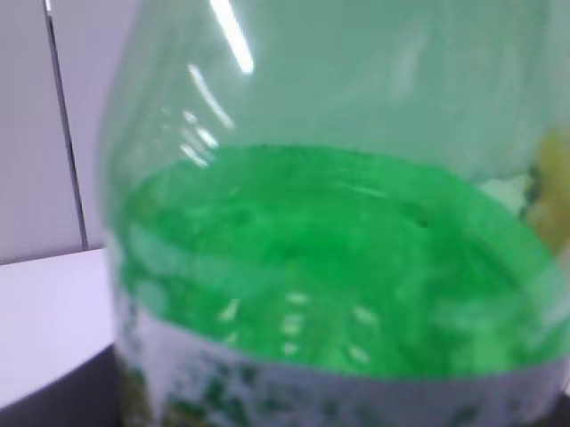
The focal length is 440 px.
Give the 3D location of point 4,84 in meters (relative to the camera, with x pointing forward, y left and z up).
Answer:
(0.257, 0.165, 0.068)

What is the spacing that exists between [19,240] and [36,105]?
0.083 meters

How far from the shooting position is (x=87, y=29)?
0.853 feet

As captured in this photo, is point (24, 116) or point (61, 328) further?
point (24, 116)

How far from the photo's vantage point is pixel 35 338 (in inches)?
7.09

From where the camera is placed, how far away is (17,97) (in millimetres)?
262

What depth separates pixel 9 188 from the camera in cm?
27.5

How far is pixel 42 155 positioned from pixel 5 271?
0.093 m

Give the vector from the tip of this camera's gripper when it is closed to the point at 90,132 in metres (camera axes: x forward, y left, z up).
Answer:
(0.167, 0.131, 0.077)

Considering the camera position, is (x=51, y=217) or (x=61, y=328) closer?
(x=61, y=328)

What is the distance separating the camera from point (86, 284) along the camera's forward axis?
0.701 ft

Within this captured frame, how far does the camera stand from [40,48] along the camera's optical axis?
25.6 centimetres

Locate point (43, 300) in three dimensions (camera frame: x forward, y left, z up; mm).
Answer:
(200, 111, -45)

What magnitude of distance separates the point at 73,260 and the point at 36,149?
3.56 inches

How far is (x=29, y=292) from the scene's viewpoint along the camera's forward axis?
0.667 feet

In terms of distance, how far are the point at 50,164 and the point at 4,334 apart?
0.135m

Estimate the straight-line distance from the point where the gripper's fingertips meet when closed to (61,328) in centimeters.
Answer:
12.0

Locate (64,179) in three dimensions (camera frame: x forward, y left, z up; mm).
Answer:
(288, 146, 14)

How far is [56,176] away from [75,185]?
0.012m

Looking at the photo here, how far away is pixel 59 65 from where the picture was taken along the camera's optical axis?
263 mm

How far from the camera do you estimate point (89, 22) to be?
0.258 meters

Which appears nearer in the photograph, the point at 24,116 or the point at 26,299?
the point at 26,299
